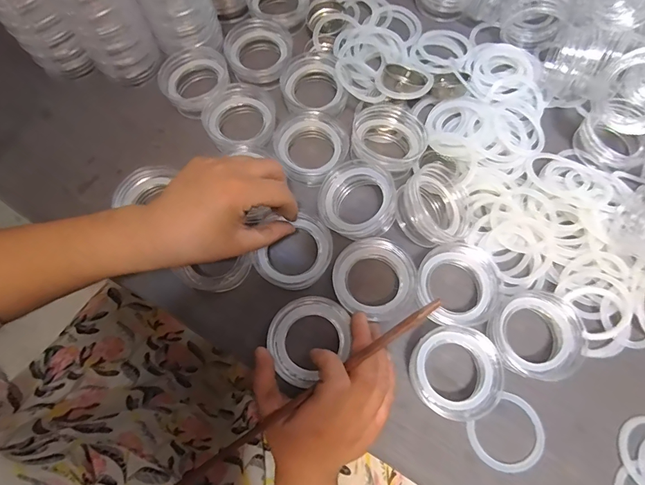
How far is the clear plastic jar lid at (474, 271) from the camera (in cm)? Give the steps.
Edges: (459, 242), (459, 326)
Actual size ≈ 7.1 cm
Size in pixels = 326 − 242 = 84 px
Focal length ≈ 400 px
Distance = focal length × actual size ÷ size in pixels = 400 × 7.1 ÷ 84 = 33.8 cm
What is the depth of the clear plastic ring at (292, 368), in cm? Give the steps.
Edges: (308, 296), (308, 387)
Actual size ≈ 7.4 cm
Size in pixels = 387 − 296 = 91 px
Distance = focal length × actual size ÷ size in pixels = 400 × 7.4 ÷ 91 = 32.5 cm
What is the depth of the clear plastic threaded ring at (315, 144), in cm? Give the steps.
Edges: (336, 121), (286, 172)
Actual size ≈ 7.0 cm
Size in pixels = √((336 − 286)² + (172 − 121)²) = 71 px
Distance = focal length × actual size ÷ size in pixels = 400 × 7.0 ÷ 71 = 39.4 cm
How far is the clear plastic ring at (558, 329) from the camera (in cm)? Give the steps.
Edges: (487, 335), (583, 335)
Actual size ≈ 7.9 cm
Size in pixels = 583 − 487 = 96 px
Distance = focal length × actual size ÷ size in pixels = 400 × 7.9 ÷ 96 = 32.9 cm
